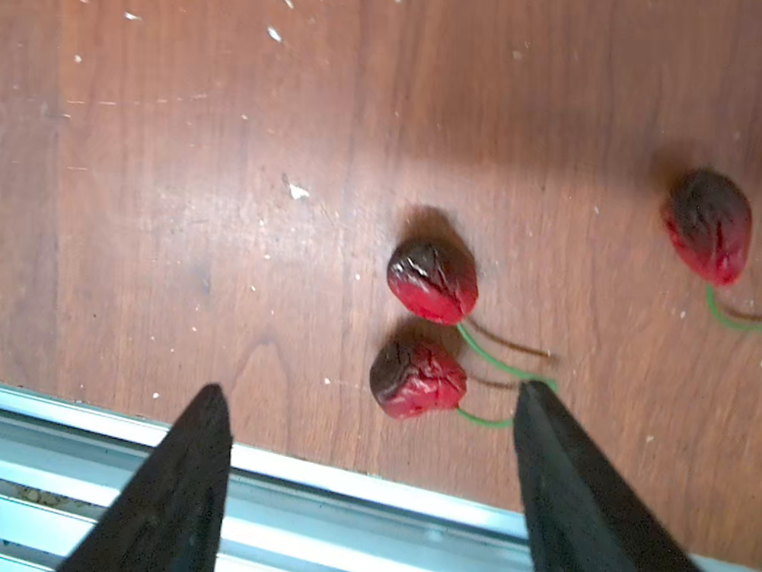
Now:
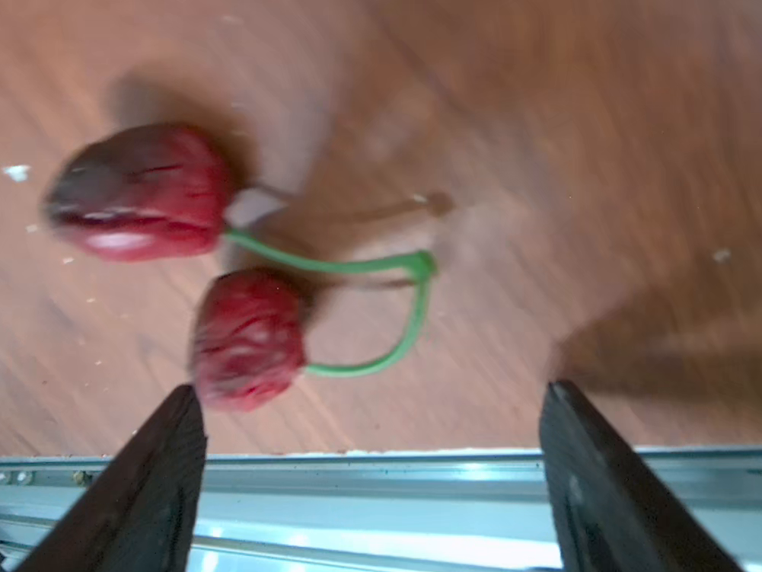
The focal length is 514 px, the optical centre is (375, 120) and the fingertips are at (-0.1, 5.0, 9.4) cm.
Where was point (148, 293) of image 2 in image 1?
[319, 309]
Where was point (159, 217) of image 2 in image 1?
[457, 297]
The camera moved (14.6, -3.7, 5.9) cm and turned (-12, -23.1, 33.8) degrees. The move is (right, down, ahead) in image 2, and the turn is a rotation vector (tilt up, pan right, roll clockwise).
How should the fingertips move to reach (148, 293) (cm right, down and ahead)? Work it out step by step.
In image 1: (319, 309)
Lens distortion: small
Corrected for the turn = (319, 309) rotated by (12, 23.1, -33.8) degrees = (606, 146)
Disparity in x = 606 − 148 = 458 px
Pixels from centre = 606 − 375 = 231 px
Depth = (focal length × move right − pixels from centre × move ahead) / disparity = (514 × 14.6 − 231 × 5.9) / 458 = (7504.4 − 1362.9) / 458 = 6141.5 / 458 = 13.4 cm
Right of the camera ≈ -5.9 cm
Down from the camera ≈ 4.2 cm
From the fingertips = (right, down, depth) − fingertips = (-5.9, 4.2, 13.4) − (-0.1, 5.0, 9.4) = (-5.8, -0.8, 4.0) cm
Between the fingers? no
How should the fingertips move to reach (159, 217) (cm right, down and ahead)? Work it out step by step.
In image 1: (457, 297)
Lens distortion: small
Corrected for the turn = (457, 297) rotated by (12, 23.1, -33.8) degrees = (750, 58)
Disparity in x = 750 − 159 = 591 px
Pixels from centre = 750 − 375 = 375 px
Depth = (focal length × move right − pixels from centre × move ahead) / disparity = (514 × 14.6 − 375 × 5.9) / 591 = (7504.4 − 2212.5) / 591 = 5291.9 / 591 = 9.0 cm
Right of the camera = (x − centre x) × depth / focal length = (159 − 375) × 9.0 / 514 = -3.8 cm
Down from the camera = (y − centre y) × depth / focal length = (217 − 120) × 9.0 / 514 = 1.7 cm
From the fingertips = (right, down, depth) − fingertips = (-3.8, 1.7, 9.0) − (-0.1, 5.0, 9.4) = (-3.7, -3.3, -0.4) cm
Between the fingers? no
